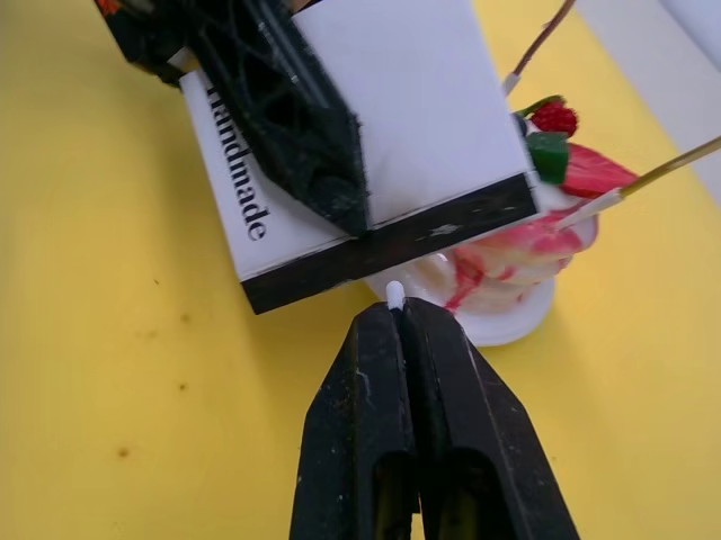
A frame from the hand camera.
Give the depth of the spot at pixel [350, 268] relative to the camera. 115 millimetres
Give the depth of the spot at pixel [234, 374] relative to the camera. 176 millimetres
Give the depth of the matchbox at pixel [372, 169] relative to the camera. 113 millimetres
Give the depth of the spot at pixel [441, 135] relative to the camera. 111 millimetres
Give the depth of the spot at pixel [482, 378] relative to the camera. 72 millimetres
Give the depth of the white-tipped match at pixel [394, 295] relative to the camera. 99 millimetres
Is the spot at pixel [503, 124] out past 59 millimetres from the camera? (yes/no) yes
